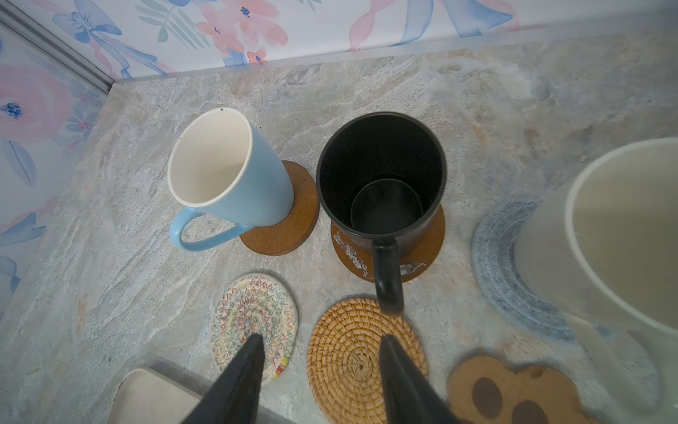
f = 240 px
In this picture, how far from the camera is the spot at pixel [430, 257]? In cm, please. 21.2
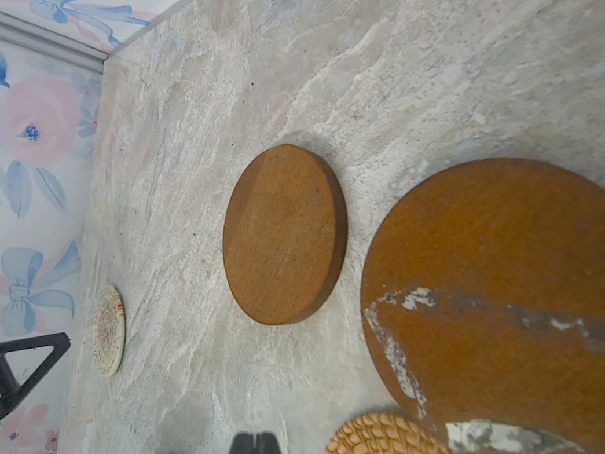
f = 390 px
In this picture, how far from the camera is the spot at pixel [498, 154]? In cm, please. 17.4
